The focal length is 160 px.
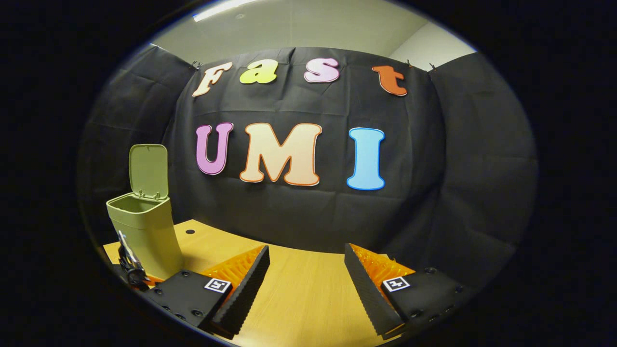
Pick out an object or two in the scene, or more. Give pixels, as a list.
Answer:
- lid [148, 171]

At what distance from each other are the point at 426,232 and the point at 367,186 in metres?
0.428

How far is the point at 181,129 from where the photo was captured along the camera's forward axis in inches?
27.80

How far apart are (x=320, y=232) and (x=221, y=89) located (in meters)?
1.025

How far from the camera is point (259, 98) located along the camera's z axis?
2.119 ft

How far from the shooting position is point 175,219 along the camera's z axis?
2.547 ft

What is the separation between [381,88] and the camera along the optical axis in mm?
540

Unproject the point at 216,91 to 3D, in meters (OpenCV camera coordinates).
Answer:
(-0.520, -0.654, 0.662)

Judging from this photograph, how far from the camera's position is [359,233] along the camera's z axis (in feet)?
2.024

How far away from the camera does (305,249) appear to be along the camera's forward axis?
675 mm

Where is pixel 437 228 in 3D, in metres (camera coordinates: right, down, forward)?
(0.631, 0.213, 0.532)

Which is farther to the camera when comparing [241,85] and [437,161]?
[241,85]

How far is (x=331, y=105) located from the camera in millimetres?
585

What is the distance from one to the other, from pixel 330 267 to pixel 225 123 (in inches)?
34.48

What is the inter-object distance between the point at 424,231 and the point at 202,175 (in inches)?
46.17

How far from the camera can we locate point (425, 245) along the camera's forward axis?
1.891 ft
